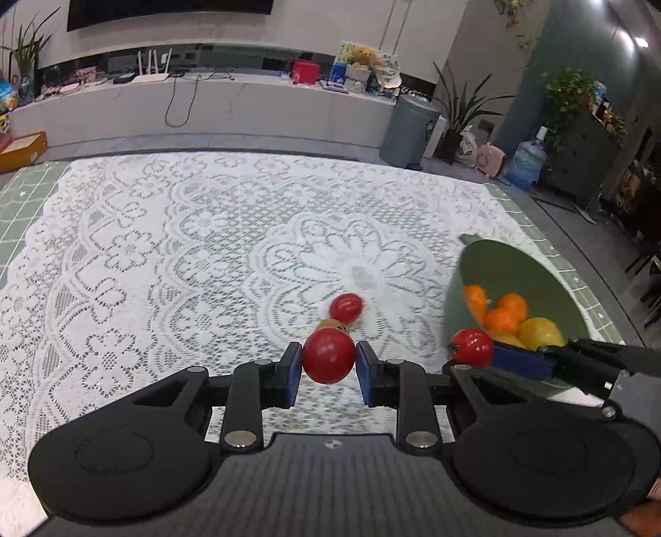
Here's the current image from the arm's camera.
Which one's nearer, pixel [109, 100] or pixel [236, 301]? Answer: Pixel [236, 301].
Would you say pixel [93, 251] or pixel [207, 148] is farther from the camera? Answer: Pixel [207, 148].
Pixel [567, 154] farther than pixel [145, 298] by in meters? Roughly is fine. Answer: About 1.77 m.
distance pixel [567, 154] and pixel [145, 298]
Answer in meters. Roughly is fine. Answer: About 3.13 m.
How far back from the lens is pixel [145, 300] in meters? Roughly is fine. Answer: About 0.26 m.
